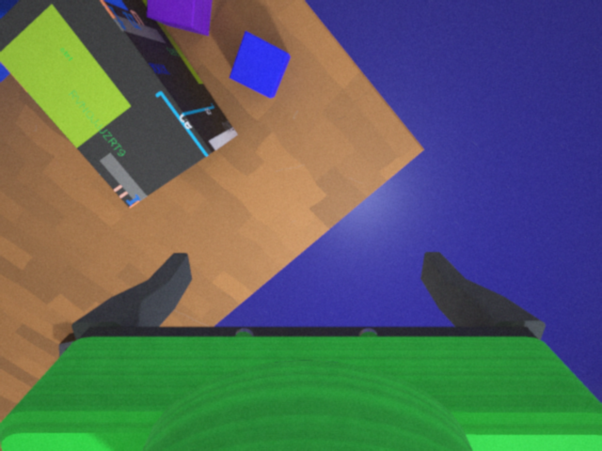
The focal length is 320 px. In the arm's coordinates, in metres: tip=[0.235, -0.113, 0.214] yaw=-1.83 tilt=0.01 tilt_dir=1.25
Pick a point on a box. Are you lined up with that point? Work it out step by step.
Box: pixel (114, 88)
Spot straight below the gripper: (306, 161)
Gap right in the image: about -0.132 m
Gap up in the image: about 0.072 m
Image right, in the arm's axes = (cos(yaw), sin(yaw)) = (cos(-1.83), sin(-1.83)) = (-0.256, -0.967)
Image up, in the arm's axes = (-sin(yaw), cos(yaw)) = (0.967, -0.256)
Move = gap right * image right + gap up * image up = -0.132 * (-0.256, -0.967) + 0.072 * (0.967, -0.256) = (0.103, 0.109) m
Goal = tip + move = (0.235, -0.113) + (0.103, 0.109) = (0.338, -0.004) m
Length of the move = sqrt(0.103^2 + 0.109^2) = 0.150 m
Lined up (within 0.02 m)? 0.150 >= 0.02, so no
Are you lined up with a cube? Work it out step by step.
Cube: pixel (260, 65)
Spot straight below the gripper: (306, 161)
Gap right in the image: about -0.039 m
Gap up in the image: about 0.088 m
Image right, in the arm's axes = (cos(yaw), sin(yaw)) = (cos(-1.83), sin(-1.83)) = (-0.256, -0.967)
Image up, in the arm's axes = (-sin(yaw), cos(yaw)) = (0.967, -0.256)
Move = gap right * image right + gap up * image up = -0.039 * (-0.256, -0.967) + 0.088 * (0.967, -0.256) = (0.095, 0.015) m
Goal = tip + move = (0.235, -0.113) + (0.095, 0.015) = (0.330, -0.098) m
Length of the move = sqrt(0.095^2 + 0.015^2) = 0.096 m
Lined up (within 0.02 m)? 0.096 >= 0.02, so no
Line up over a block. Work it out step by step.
Block: pixel (182, 14)
Spot straight below the gripper: (306, 161)
Gap right in the image: about -0.096 m
Gap up in the image: about 0.124 m
Image right, in the arm's axes = (cos(yaw), sin(yaw)) = (cos(-1.83), sin(-1.83)) = (-0.256, -0.967)
Image up, in the arm's axes = (-sin(yaw), cos(yaw)) = (0.967, -0.256)
Move = gap right * image right + gap up * image up = -0.096 * (-0.256, -0.967) + 0.124 * (0.967, -0.256) = (0.144, 0.061) m
Goal = tip + move = (0.235, -0.113) + (0.144, 0.061) = (0.379, -0.052) m
Length of the move = sqrt(0.144^2 + 0.061^2) = 0.156 m
Lined up already (within 0.02 m)? 0.156 >= 0.02, so no
